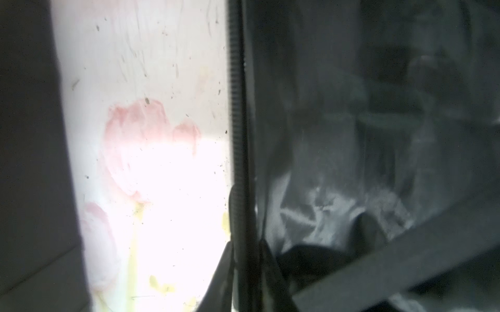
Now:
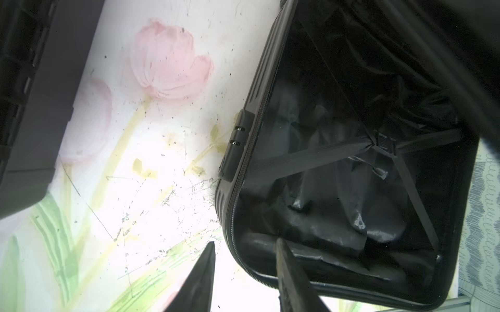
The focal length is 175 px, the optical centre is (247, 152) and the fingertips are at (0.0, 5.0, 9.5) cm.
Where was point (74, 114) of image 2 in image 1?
[85, 243]
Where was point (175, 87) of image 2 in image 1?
[163, 182]
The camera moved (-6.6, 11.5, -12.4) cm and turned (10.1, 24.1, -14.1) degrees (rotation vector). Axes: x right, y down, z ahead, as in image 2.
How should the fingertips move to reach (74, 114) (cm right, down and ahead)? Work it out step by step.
Match in image 1: (85, 243)
Lens distortion: small
With the camera's turn undone = (85, 243) rotated by (-10.1, -24.1, 14.1) degrees = (-298, 299)
Disparity in x = -298 − 74 = -372 px
Pixels from centre = -298 − 247 = -545 px
Depth = (focal length × move right − pixels from centre × move ahead) ÷ disparity = (175 × (-6.6) − (-545) × (-12.4)) ÷ (-372) = (-1155 − 6758) ÷ (-372) = -7913 ÷ (-372) = 21.3 cm
Right of the camera ≈ -21.0 cm
Down from the camera ≈ -4.3 cm
Offset = (right, down, depth) − fingertips = (-21.0, -4.3, 21.3) − (0.0, 5.0, 9.5) = (-21.0, -9.3, 11.8) cm
Between the fingers? no
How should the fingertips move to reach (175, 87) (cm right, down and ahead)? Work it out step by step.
Match in image 1: (163, 182)
Lens distortion: small
With the camera's turn undone = (163, 182) rotated by (-10.1, -24.1, 14.1) degrees = (19, 191)
Disparity in x = 19 − 175 = -156 px
Pixels from centre = 19 − 247 = -228 px
Depth = (focal length × move right − pixels from centre × move ahead) ÷ disparity = (175 × (-6.6) − (-228) × (-12.4)) ÷ (-156) = (-1155 − 2827.2) ÷ (-156) = -3982.2 ÷ (-156) = 25.5 cm
Right of the camera ≈ -10.5 cm
Down from the camera ≈ -8.8 cm
Offset = (right, down, depth) − fingertips = (-10.5, -8.8, 25.5) − (0.0, 5.0, 9.5) = (-10.5, -13.8, 16.0) cm
Between the fingers? no
